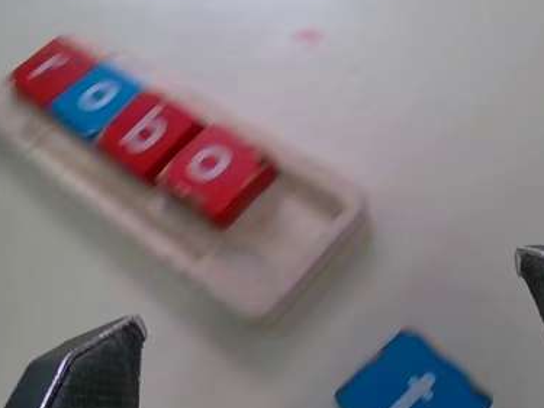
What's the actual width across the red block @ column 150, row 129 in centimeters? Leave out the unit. 3.1
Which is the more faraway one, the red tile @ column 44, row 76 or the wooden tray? red tile
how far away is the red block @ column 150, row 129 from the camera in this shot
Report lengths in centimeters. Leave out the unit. 21.3
